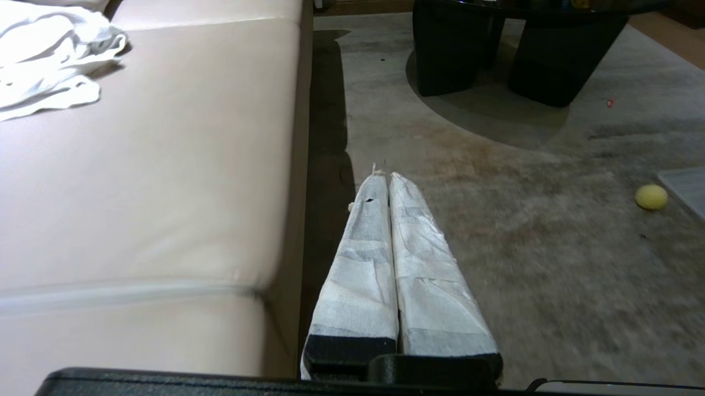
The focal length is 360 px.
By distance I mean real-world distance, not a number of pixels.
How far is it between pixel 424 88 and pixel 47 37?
3.600ft

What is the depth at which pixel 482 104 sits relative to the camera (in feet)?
4.393

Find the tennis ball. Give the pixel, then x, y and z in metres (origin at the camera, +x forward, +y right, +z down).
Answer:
(651,196), at (0.932, 0.796, -0.023)

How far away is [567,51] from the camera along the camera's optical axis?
1.169m

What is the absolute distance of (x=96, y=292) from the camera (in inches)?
14.29

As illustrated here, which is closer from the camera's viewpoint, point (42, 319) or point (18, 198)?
point (42, 319)

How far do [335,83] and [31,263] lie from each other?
1258 mm

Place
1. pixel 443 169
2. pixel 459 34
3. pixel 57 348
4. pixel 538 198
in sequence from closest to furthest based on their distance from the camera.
pixel 57 348, pixel 538 198, pixel 443 169, pixel 459 34

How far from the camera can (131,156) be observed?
49.8 centimetres

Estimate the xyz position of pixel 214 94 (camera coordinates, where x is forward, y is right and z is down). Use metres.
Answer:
(0.605, -0.234, -0.188)

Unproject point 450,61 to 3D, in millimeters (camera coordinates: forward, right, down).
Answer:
(1271, 357, -516)

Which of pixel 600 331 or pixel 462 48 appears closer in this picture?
pixel 600 331

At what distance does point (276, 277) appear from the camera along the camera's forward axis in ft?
1.295

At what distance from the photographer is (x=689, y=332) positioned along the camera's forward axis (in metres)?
0.736

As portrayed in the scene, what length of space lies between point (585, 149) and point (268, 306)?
3.845 ft

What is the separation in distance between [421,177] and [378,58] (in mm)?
813

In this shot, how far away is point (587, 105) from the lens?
1313 millimetres

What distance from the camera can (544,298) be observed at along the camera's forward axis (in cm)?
79.7
